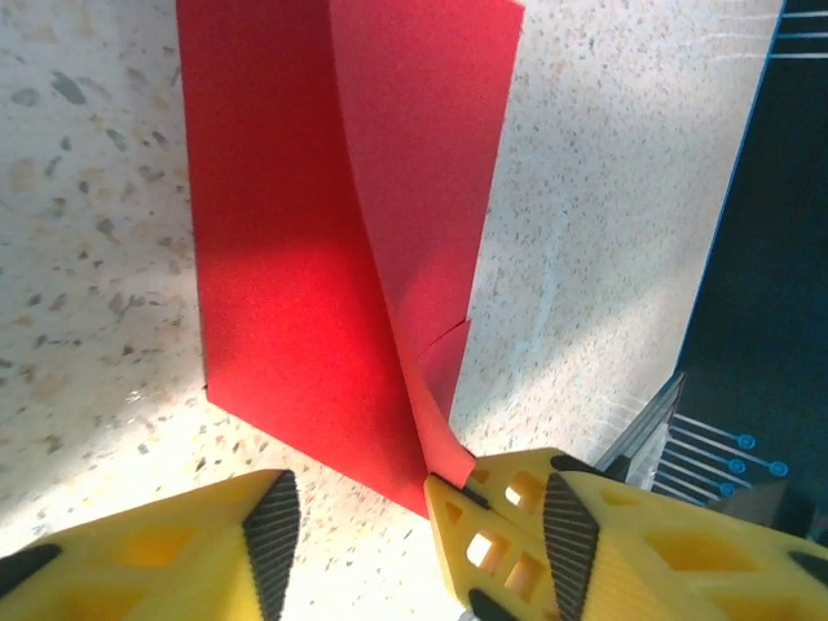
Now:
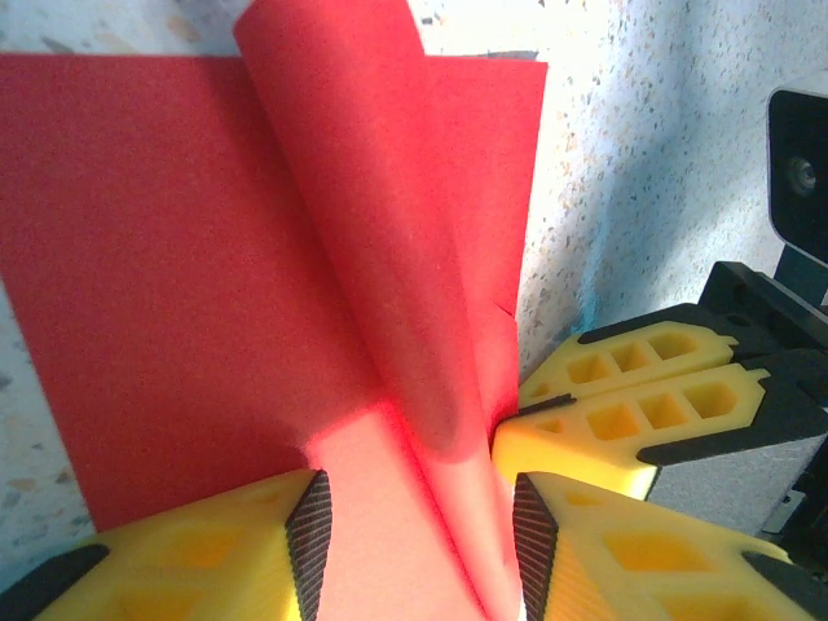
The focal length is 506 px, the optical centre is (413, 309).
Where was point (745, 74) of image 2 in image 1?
[650, 130]
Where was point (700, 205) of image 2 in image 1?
[620, 225]
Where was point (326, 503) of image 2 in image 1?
on the gripper
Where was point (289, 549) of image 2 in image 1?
on the gripper
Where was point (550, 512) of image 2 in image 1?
on the gripper
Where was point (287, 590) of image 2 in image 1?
on the gripper
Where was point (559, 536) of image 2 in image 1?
on the gripper
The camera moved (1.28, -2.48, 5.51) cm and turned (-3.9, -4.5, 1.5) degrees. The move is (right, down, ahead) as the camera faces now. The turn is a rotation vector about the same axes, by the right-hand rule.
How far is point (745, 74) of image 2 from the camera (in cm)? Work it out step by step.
Match in image 1: (650, 130)
Lens distortion: small
With the camera's turn undone = (650, 130) rotated by (3.9, 4.5, -1.5) degrees = (702, 74)
Parallax in x = 702 - 745 = -43 px
Pixels from centre = 702 - 413 = 289 px
Depth = (focal length * move right - pixels from centre * move ahead) / parallax = (506 * 1.28 - 289 * 5.51) / (-43) = (647.68 - 1592.39) / (-43) = -944.71 / (-43) = 22.0 cm
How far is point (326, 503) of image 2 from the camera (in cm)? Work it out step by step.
Match in image 1: it moves with the camera, so can't triangulate
Estimated depth: about 9.1 cm
